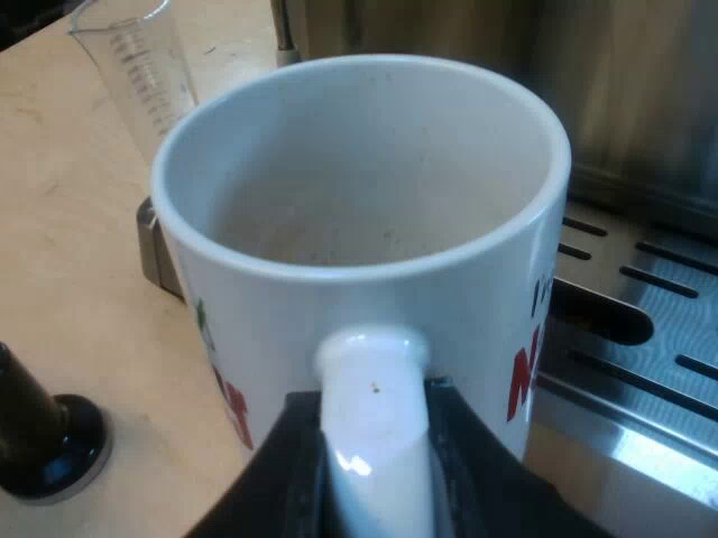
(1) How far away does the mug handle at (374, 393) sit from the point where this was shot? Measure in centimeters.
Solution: That's 10.1 centimeters.
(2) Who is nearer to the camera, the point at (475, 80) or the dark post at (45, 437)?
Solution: I'd say the point at (475, 80).
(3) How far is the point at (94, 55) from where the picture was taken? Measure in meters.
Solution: Somewhere near 0.365 meters.
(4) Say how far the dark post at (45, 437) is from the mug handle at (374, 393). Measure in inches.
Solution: I get 9.4 inches.
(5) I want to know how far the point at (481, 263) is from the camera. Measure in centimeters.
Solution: Approximately 11.3 centimeters.
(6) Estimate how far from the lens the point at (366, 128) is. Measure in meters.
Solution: Depth: 0.169 meters.
